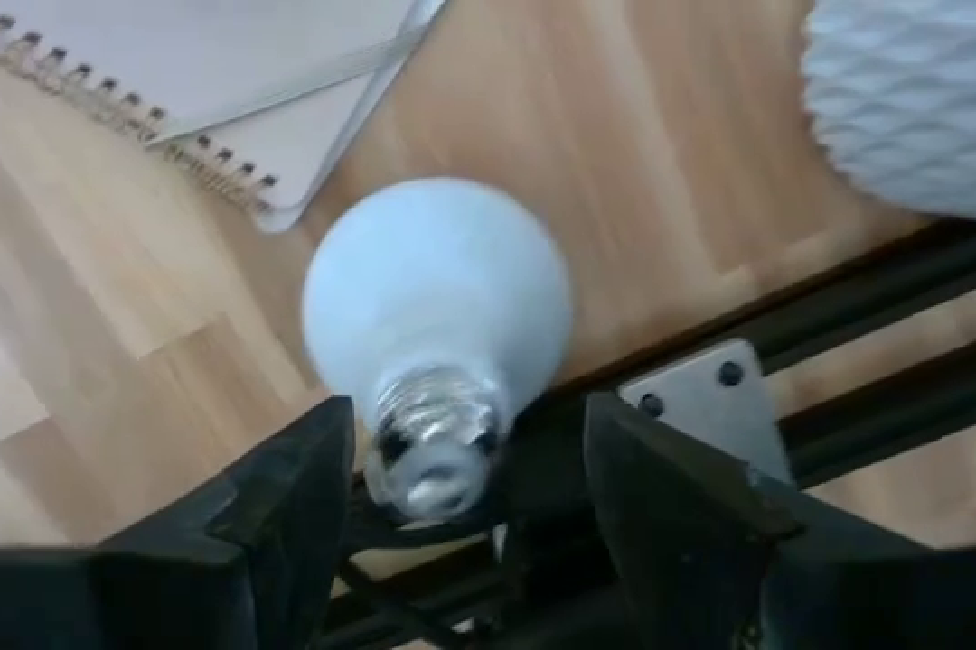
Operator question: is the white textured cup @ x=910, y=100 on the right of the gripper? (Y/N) Y.
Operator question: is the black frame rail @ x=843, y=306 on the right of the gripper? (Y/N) Y.
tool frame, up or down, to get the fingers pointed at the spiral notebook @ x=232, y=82 Up.
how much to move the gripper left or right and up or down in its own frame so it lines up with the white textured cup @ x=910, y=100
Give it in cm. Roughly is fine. Right by 13 cm, up by 6 cm.
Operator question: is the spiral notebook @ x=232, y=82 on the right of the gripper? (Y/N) N.
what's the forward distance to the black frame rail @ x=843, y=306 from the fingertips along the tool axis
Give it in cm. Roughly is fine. 10 cm.
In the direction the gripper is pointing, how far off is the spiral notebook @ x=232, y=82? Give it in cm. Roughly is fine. 11 cm.
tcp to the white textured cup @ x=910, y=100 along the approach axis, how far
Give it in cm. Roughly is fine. 8 cm.
